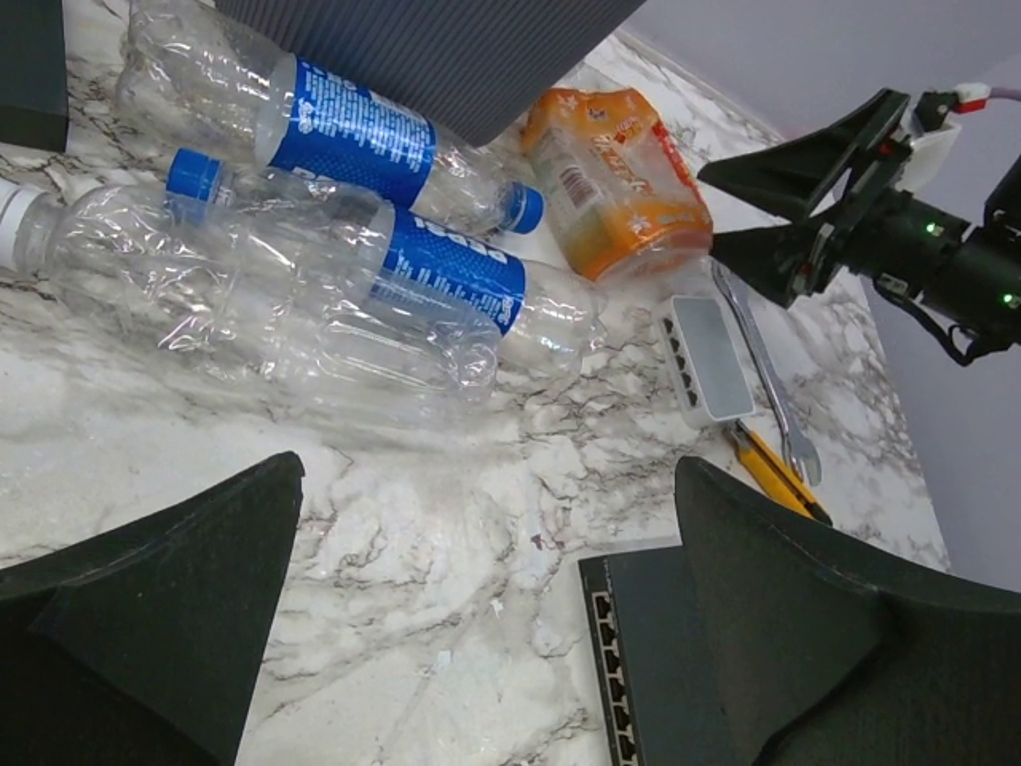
width of the blue label near (353,136): 4.8cm
the blue label near (353,136) length: 7.3cm
